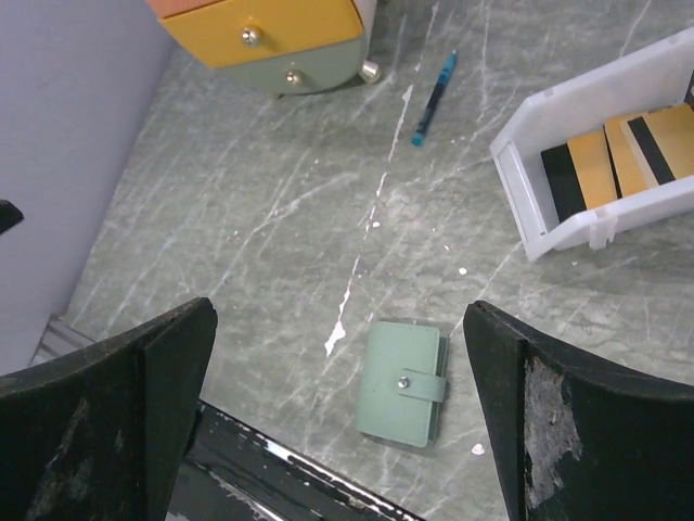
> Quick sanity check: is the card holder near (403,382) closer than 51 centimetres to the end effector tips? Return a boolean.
True
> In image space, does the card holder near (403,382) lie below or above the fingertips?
Below
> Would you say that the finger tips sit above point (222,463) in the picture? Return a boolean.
True
